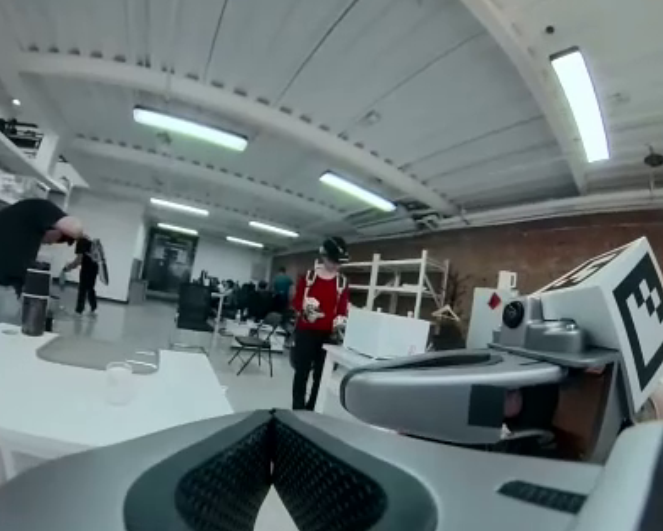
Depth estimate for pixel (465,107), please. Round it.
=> 2.1 meters
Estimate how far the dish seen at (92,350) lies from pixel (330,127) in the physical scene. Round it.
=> 2.9 meters
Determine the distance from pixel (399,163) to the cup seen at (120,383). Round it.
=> 3.6 meters
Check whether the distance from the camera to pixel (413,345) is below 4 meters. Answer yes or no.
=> Yes
